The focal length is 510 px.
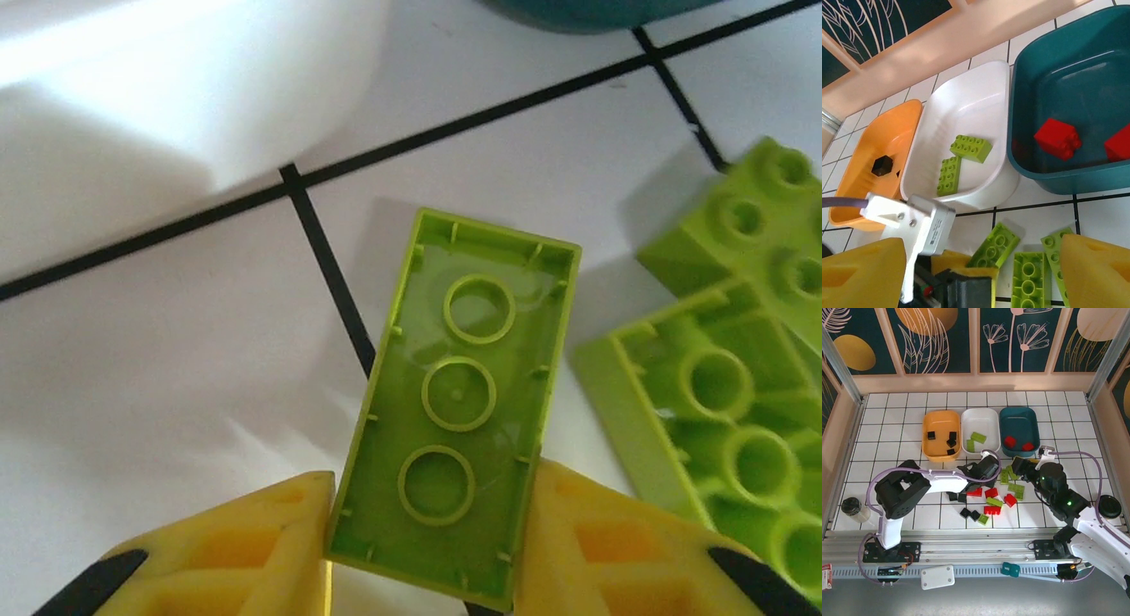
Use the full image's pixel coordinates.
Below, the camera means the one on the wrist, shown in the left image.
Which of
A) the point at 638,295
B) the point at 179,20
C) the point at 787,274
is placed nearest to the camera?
the point at 179,20

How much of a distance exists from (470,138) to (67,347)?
10.1 centimetres

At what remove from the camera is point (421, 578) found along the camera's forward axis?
78 mm

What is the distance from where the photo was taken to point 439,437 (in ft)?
0.29

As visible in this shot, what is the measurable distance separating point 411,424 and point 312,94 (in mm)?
62

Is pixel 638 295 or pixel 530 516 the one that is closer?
pixel 530 516

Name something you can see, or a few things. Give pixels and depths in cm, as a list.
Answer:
- green brick (462,398): 9.0 cm

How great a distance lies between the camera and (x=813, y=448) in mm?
92

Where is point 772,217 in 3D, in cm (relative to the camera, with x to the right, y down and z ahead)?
(7.3, -1.9, 10.1)

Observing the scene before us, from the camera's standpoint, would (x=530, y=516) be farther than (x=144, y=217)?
No

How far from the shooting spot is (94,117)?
0.213 ft

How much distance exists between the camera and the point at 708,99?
130 millimetres

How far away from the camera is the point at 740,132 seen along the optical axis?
0.13 meters

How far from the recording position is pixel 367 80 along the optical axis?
0.11 m

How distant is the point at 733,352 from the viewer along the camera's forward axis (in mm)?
98

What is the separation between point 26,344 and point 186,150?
58 millimetres

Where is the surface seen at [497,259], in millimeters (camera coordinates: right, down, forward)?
(17, -10, 99)

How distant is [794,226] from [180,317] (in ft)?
0.42
